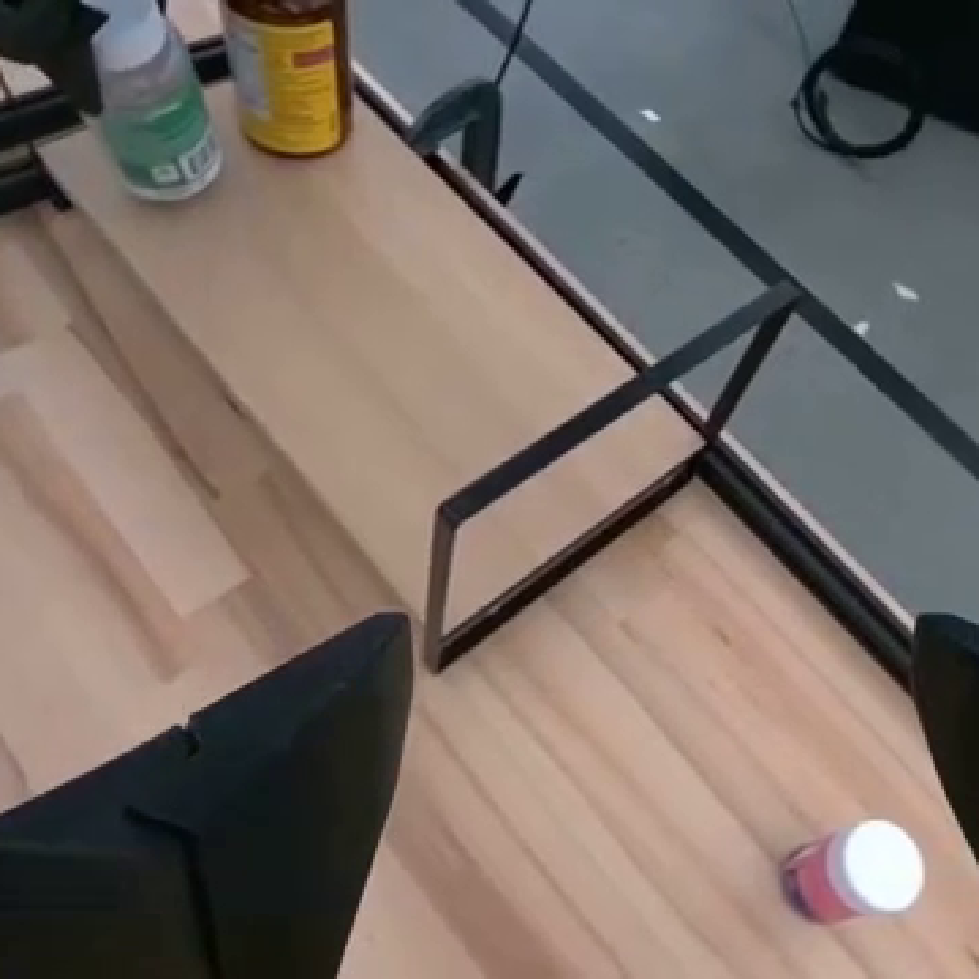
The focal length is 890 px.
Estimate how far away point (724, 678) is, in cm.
50.4
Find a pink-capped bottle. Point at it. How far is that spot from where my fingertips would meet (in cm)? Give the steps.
Where the fingertips would meet: at (673, 643), depth ≈ 10.9 cm
Pink-capped bottle: at (855, 877), depth ≈ 38.4 cm
Forward = object depth - fingertip depth = 38.4 - 10.9 = 27.5 cm
Right of the fingertips ≈ 10.6 cm
Down from the fingertips ≈ 14.9 cm
Total distance = sqrt(forward^2 + right^2 + down^2) = sqrt(27.5^2 + 10.6^2 + 14.9^2) = 33.0 cm
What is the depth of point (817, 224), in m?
2.012
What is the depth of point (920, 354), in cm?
186.5
